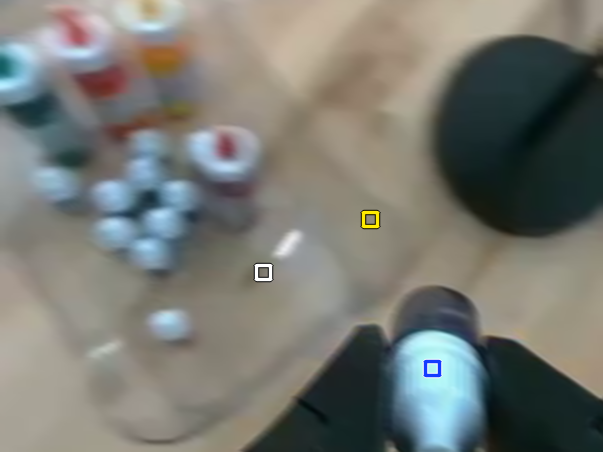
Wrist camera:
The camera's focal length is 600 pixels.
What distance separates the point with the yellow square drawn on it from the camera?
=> approximately 41.8 centimeters
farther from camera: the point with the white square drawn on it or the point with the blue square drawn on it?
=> the point with the white square drawn on it
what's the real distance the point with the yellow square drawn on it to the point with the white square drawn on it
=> approximately 8.3 centimeters
